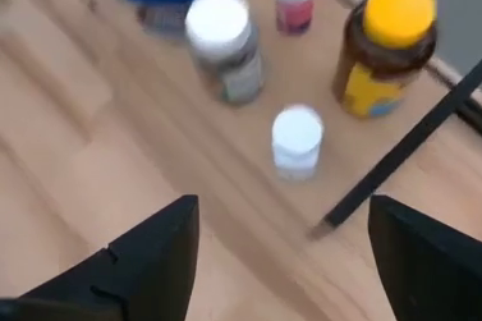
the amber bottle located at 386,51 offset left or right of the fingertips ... 0.091 meters right
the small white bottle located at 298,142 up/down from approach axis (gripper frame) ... 0.061 meters down
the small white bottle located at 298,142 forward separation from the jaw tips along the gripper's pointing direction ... 0.208 meters
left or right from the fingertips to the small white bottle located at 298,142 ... right
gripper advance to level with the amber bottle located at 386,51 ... 0.218 meters
